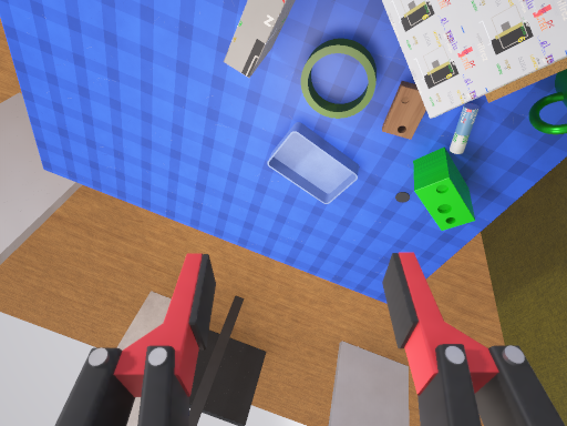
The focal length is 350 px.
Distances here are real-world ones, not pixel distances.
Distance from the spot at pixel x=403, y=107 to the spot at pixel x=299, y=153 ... 6.8 in
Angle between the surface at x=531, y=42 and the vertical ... 60°
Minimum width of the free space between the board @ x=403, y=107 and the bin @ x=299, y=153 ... 2.8 in
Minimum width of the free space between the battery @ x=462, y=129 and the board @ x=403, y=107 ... 1.6 in
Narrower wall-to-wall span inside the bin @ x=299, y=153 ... 3.1 in
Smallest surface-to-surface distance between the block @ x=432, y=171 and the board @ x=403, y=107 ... 1.7 in
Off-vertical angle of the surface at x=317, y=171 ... 90°
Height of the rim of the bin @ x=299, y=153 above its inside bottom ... 1.0 in
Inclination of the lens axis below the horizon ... 44°
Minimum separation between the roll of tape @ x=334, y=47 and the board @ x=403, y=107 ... 1.2 in
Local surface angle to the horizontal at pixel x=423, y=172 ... 90°
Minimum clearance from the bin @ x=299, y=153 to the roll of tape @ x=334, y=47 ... 1.6 in
